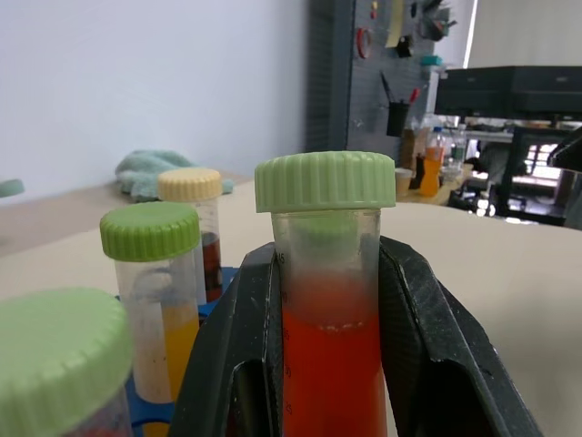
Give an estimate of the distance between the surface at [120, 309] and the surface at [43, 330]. Estimated: 0.5 in.
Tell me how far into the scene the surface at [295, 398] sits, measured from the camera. It's roughly 3.4 in from the lens.
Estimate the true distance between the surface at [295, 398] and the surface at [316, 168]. Somewhere around 2.2 in.
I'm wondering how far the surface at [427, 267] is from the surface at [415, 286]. Approximately 0.3 in.
